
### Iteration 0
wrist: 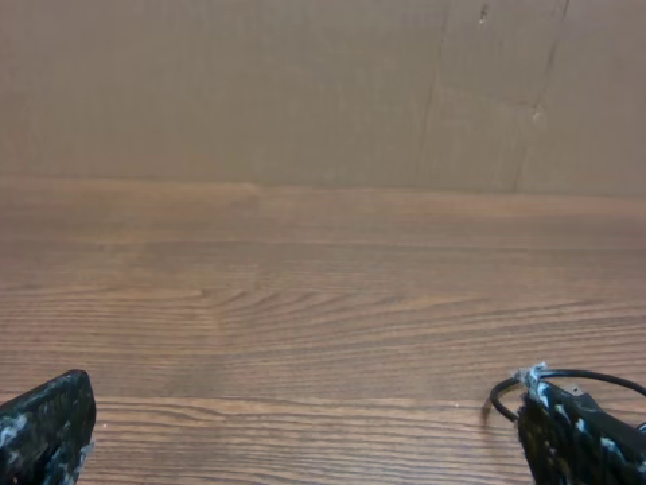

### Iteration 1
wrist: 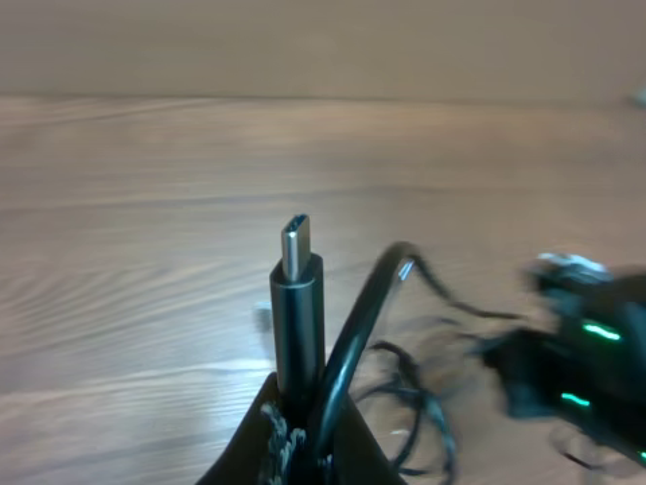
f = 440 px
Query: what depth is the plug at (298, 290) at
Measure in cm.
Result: 8.4 cm
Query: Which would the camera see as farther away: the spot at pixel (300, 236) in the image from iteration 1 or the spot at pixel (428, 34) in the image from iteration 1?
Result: The spot at pixel (428, 34) in the image from iteration 1
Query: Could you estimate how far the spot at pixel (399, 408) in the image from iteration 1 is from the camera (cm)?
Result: 52.8 cm
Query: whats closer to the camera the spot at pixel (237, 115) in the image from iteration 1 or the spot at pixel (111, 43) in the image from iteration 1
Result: The spot at pixel (111, 43) in the image from iteration 1
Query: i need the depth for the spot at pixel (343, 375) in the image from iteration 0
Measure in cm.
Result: 32.0 cm
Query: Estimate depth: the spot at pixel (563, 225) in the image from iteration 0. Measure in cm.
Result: 55.0 cm
